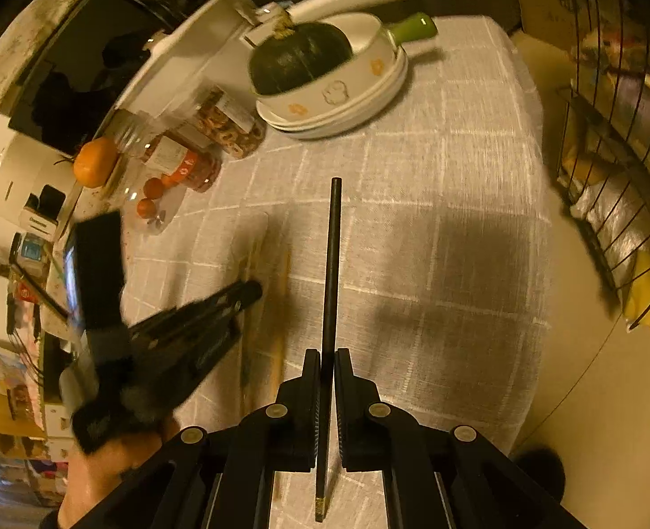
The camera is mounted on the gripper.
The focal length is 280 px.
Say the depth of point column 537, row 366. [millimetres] 128 mm
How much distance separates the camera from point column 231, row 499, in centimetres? 3.8 cm
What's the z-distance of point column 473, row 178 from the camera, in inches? 7.1 in
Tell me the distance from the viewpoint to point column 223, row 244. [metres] 0.299 m
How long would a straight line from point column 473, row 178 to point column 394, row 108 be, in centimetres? 11.3 cm
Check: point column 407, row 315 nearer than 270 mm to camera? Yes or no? yes
